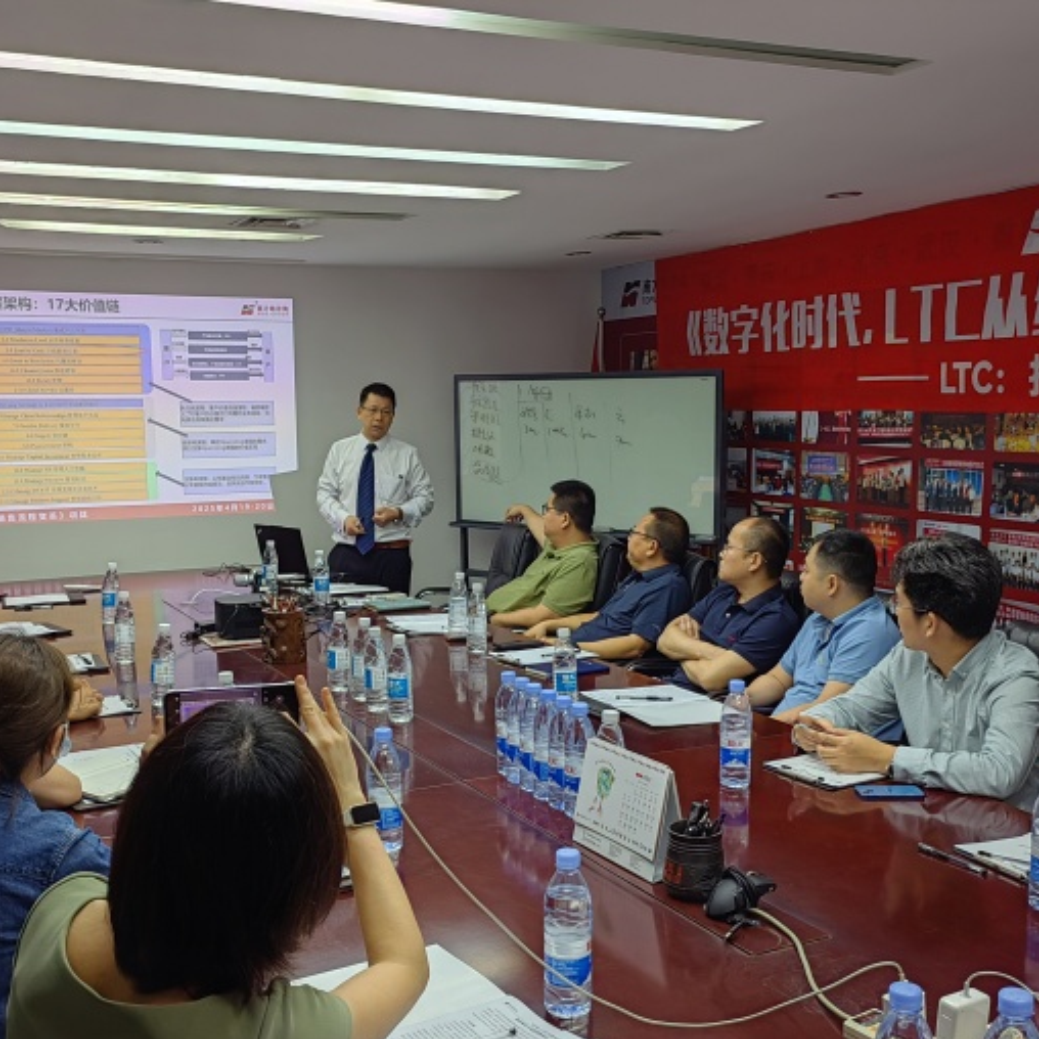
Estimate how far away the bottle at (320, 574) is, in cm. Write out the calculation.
Edges: (321, 549), (321, 607)
Physical size ≈ 24.4 cm
Size in pixels = 607 − 549 = 58 px
Focal length ≈ 1280 px
Depth = focal length × physical size / size in pixels = 1280 × 24.4 / 58 = 538.5 cm
